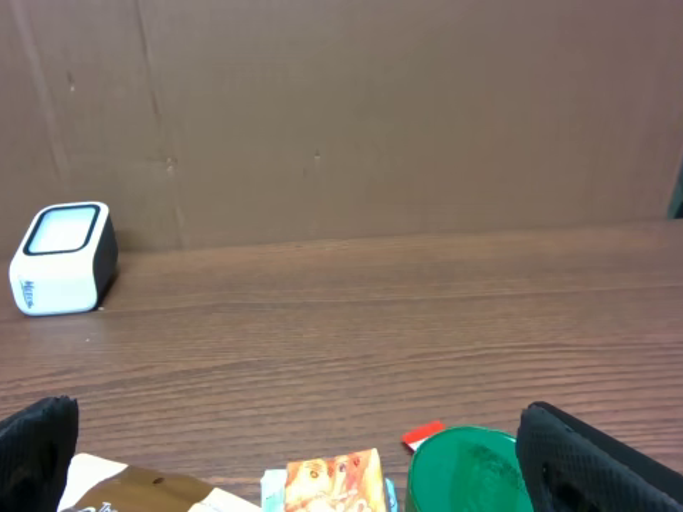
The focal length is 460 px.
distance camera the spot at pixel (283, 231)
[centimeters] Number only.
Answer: 63.1
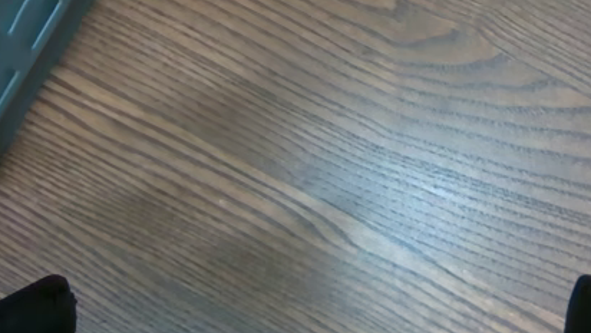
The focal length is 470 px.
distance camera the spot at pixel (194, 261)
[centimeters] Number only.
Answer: 24.7
